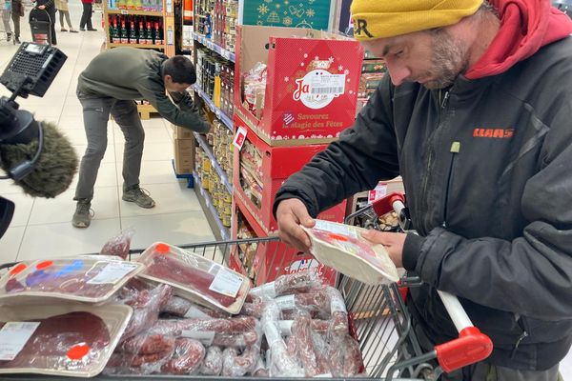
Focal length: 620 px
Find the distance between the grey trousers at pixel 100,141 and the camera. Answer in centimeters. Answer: roughly 366.4 cm
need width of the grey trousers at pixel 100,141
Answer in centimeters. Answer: roughly 33.3 cm
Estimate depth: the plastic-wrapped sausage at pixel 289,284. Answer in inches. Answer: roughly 64.7 in
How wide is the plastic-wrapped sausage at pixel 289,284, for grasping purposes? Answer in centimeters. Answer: roughly 5.0 cm
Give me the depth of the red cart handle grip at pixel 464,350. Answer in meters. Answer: roughly 1.209 m
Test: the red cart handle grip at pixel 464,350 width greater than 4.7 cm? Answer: yep
